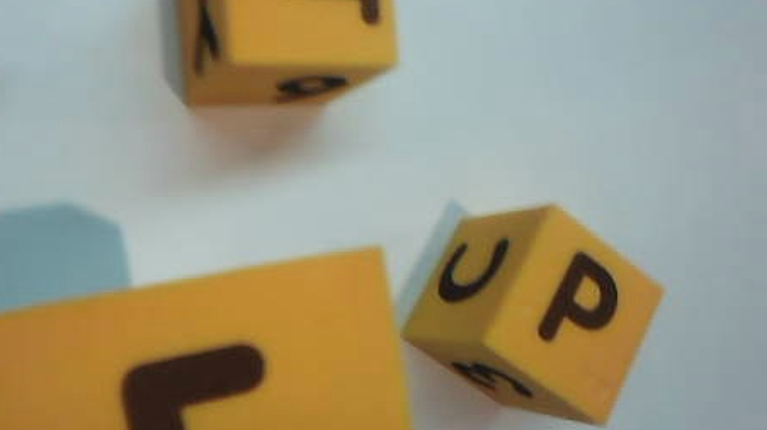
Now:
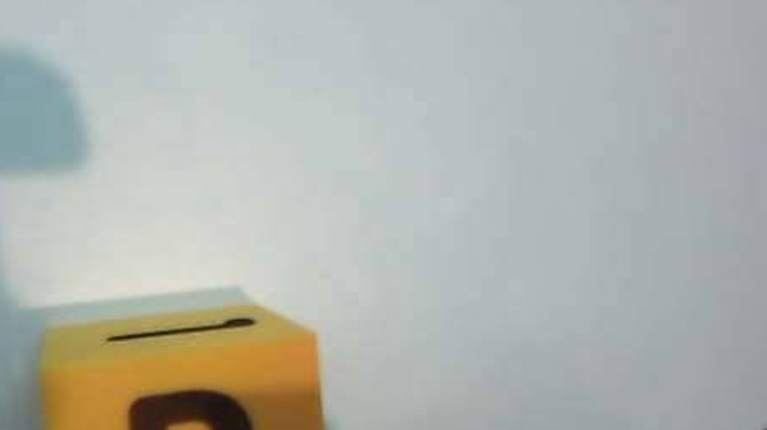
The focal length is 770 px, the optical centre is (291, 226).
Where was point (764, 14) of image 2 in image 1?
out of view
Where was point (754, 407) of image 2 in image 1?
out of view
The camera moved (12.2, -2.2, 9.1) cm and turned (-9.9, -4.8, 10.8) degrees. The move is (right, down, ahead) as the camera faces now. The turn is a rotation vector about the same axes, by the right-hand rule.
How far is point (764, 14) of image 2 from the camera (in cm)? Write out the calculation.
Same point in image 1: out of view, so can't triangulate
Estimated depth ≈ 23.0 cm
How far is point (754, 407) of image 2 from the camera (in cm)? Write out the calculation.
Same point in image 1: out of view, so can't triangulate
Estimated depth ≈ 23.4 cm
